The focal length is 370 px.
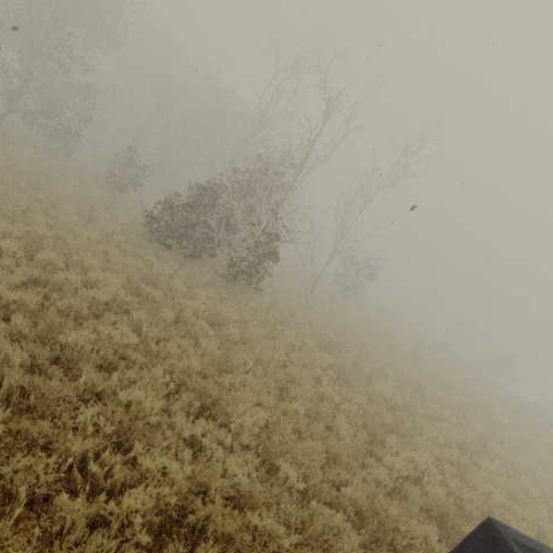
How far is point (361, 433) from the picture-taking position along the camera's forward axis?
28.8ft

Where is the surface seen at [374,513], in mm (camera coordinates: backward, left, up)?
(-6237, -1580, -3832)

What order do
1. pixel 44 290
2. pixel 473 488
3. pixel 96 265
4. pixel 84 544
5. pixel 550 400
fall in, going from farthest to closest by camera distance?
pixel 550 400
pixel 96 265
pixel 473 488
pixel 44 290
pixel 84 544

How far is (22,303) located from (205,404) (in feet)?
12.9

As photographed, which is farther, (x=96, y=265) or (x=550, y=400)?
(x=550, y=400)

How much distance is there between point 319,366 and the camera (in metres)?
11.9

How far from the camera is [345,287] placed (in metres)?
31.3

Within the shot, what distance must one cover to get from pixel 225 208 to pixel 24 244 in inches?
355

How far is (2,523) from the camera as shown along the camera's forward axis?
3456mm

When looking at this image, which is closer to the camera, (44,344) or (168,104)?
(44,344)

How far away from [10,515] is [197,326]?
18.0 feet

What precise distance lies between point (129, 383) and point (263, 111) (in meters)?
17.7

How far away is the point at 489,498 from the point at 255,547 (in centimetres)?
678

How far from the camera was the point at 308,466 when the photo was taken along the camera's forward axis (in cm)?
617

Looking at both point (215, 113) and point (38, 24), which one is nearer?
point (38, 24)

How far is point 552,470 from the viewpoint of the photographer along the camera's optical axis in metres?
13.1

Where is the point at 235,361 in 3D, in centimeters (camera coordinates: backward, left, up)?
(-865, 96, -198)

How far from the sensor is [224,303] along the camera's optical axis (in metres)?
13.2

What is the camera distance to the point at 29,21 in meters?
20.7

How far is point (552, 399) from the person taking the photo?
3345cm

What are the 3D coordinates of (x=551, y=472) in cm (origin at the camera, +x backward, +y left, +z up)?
(-1322, -932, -662)

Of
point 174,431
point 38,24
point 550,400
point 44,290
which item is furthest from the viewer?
point 550,400

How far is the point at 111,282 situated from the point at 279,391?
4811 mm
